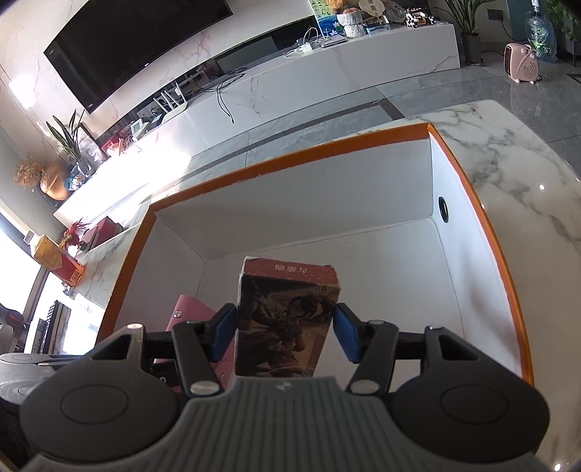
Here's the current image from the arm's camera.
Compared with point column 336, row 193, point column 327, row 230 is farther from the lens by 4 cm.
From the lens, point column 387, row 82 is about 129 cm away.
The distance from the camera to point column 513, row 241 is 20 cm.
The camera depth at point column 197, row 317 is 20 cm.
Measured from the camera, point column 314, row 52 is 119 cm away.
The Euclidean distance from point column 314, row 52 to point column 197, row 317 measures 149 cm.
